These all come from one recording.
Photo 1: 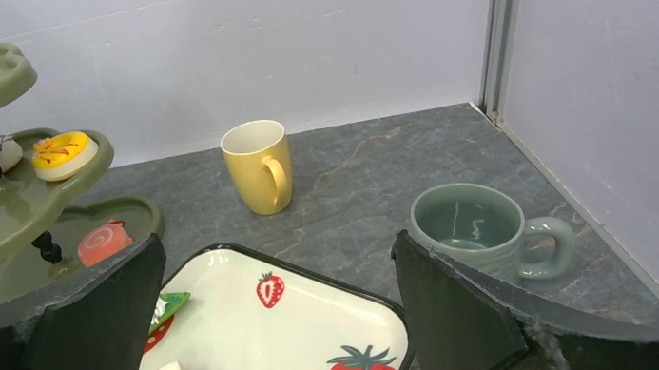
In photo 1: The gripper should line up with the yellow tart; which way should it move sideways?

left

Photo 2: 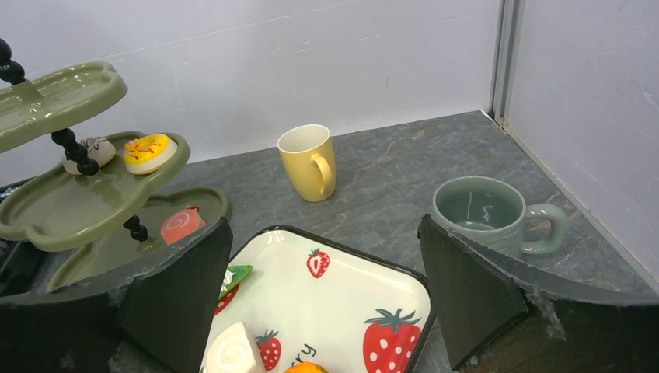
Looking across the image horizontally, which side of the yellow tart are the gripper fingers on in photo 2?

right

